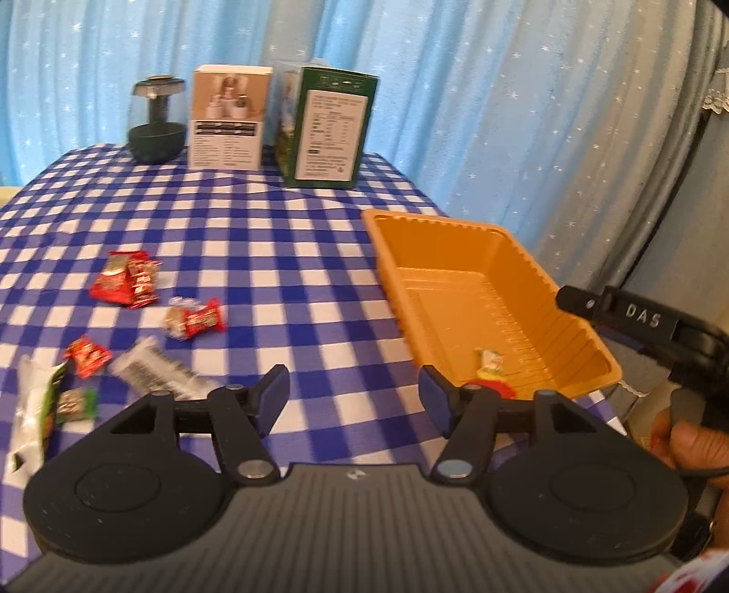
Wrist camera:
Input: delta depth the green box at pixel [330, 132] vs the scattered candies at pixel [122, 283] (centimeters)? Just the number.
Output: 22.5
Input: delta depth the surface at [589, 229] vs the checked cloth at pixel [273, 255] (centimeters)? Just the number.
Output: 56.9
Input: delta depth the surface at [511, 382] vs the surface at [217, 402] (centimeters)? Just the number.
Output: 22.1
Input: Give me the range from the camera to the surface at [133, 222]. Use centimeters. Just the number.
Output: 37.1
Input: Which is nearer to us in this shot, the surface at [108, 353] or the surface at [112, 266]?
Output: surface at [108, 353]
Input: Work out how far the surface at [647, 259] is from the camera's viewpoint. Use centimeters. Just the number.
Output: 84.5
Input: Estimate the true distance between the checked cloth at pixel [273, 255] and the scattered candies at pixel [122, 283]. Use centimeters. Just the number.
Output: 17.5
